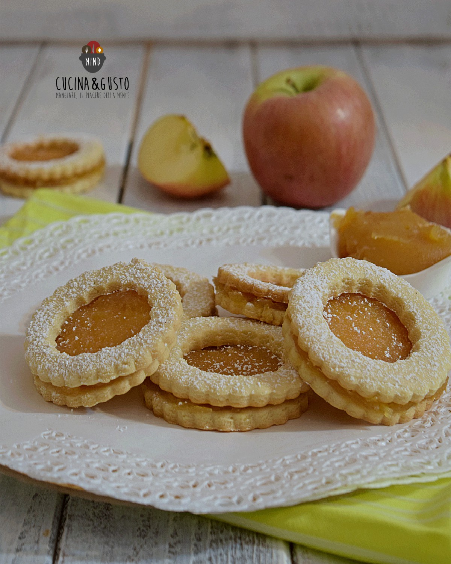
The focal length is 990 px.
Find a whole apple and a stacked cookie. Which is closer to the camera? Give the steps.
Whole apple: at (308, 136), depth ≈ 54.1 cm
Stacked cookie: at (226, 378), depth ≈ 38.9 cm
Depths: 38.9 < 54.1
Closer to the camera: stacked cookie
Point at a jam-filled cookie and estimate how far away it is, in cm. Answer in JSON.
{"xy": [220, 414], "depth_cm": 38.4}
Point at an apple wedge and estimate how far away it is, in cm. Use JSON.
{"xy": [180, 159], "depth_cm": 57.4}
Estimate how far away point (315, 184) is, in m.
0.56
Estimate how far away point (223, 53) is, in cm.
83.3
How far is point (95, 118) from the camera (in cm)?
70.9
